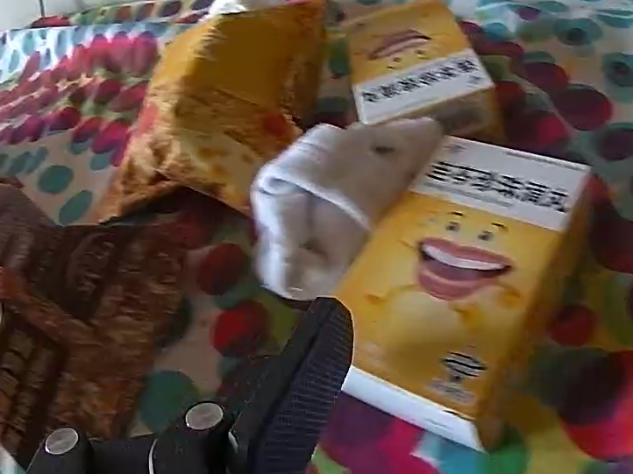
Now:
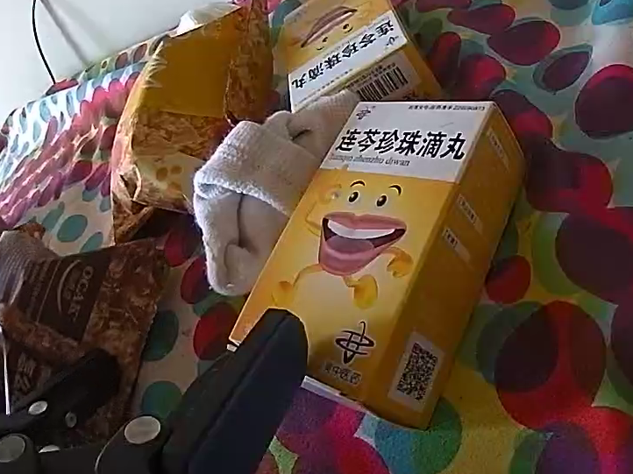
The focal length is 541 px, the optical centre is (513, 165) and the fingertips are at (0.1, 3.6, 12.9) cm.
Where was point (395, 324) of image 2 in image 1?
[503, 352]
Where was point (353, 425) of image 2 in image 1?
[411, 443]
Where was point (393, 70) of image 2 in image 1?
[470, 108]
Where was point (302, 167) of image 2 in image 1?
[390, 186]
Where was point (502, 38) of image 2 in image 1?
[560, 100]
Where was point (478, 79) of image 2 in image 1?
[544, 135]
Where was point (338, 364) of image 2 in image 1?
[445, 382]
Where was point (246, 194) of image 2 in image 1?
[325, 200]
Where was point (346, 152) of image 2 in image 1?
[439, 181]
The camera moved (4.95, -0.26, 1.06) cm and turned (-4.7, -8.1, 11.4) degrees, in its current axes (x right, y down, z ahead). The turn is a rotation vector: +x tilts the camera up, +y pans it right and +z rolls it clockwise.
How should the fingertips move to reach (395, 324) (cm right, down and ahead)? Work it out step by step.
In image 1: (503, 352)
Lens distortion: small
Without the rotation = (503, 352) rotated by (4.7, 8.1, -11.4) degrees = (611, 296)
Shift in x = 611 - 395 = 216 px
Pixels from centre = 611 - 513 = 98 px
Depth = (focal length · move right - pixels from centre · move ahead) / shift = (541 · 4.95 - 98 · 1.06) / 216 = (2677.95 - 103.88) / 216 = 2574.07 / 216 = 11.9 cm
Right of the camera ≈ -2.7 cm
Down from the camera ≈ 3.7 cm
From the fingertips = (right, down, depth) - fingertips = (-2.7, 3.7, 11.9) - (0.1, 3.6, 12.9) = (-2.8, 0.1, -1.0) cm
Between the fingers? maybe
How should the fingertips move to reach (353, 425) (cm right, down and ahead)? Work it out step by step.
In image 1: (411, 443)
Lens distortion: too large to triangulate
Depth by eye ≈ 13.0 cm
Right of the camera ≈ -4.3 cm
Down from the camera ≈ 7.1 cm
From the fingertips = (right, down, depth) - fingertips = (-4.3, 7.1, 13.0) - (0.1, 3.6, 12.9) = (-4.4, 3.5, 0.1) cm
Between the fingers? no
